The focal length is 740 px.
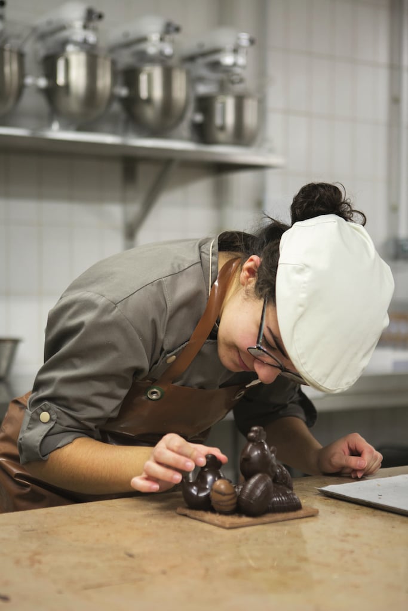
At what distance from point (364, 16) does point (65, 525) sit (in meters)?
3.22

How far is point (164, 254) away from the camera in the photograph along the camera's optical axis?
142 cm

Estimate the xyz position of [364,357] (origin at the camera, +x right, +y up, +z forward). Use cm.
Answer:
(26, -8, 119)

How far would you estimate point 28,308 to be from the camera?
286 cm

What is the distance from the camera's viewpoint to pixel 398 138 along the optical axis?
3.70 meters

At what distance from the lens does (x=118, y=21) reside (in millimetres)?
2996

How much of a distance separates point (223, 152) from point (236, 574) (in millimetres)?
2108

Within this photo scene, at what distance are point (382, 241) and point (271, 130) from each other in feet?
2.62

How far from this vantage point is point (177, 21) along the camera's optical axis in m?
3.11

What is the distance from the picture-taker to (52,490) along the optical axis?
4.77 ft

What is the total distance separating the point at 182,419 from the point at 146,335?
0.83 feet

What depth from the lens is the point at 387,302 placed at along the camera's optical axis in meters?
1.17

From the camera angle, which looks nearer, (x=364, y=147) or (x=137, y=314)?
(x=137, y=314)

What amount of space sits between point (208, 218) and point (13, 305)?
93 centimetres

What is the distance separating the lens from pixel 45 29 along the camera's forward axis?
8.11 feet

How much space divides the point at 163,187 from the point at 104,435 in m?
1.59

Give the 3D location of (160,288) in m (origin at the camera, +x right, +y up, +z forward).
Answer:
(-0.08, 0.03, 1.34)

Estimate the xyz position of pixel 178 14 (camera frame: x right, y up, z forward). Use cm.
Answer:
(-11, 123, 312)

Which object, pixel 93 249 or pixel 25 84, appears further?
pixel 93 249

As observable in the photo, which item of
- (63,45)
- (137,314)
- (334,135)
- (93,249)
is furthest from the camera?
(334,135)

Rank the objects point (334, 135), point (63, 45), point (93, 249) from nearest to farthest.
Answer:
point (63, 45) < point (93, 249) < point (334, 135)

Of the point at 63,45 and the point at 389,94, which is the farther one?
the point at 389,94

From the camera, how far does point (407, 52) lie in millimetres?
3742
